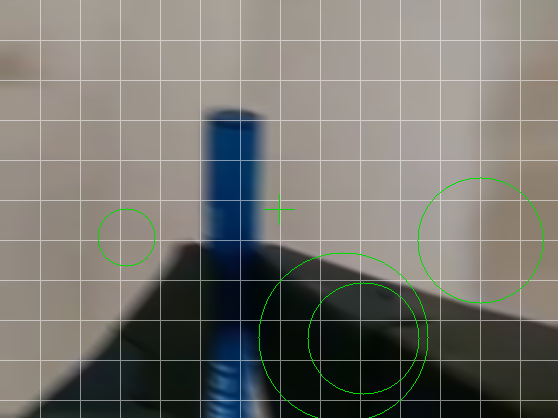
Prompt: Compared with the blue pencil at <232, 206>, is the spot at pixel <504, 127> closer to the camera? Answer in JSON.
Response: {"result": false}

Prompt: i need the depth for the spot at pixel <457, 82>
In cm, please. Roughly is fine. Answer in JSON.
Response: {"result_cm": 26}

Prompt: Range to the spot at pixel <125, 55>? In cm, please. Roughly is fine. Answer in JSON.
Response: {"result_cm": 24}

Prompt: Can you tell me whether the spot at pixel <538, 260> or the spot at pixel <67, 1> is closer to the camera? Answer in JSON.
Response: {"result": "spot at pixel <67, 1>"}

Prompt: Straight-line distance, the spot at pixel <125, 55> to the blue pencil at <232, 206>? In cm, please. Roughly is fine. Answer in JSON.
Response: {"result_cm": 16}

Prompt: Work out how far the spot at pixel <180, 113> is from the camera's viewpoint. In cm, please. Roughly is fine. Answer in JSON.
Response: {"result_cm": 24}

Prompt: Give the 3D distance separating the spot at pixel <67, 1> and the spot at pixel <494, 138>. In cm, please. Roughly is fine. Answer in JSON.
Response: {"result_cm": 16}

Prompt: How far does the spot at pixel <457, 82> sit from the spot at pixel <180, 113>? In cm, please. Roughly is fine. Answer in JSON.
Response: {"result_cm": 10}

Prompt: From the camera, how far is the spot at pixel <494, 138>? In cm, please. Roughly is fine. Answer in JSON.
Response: {"result_cm": 27}

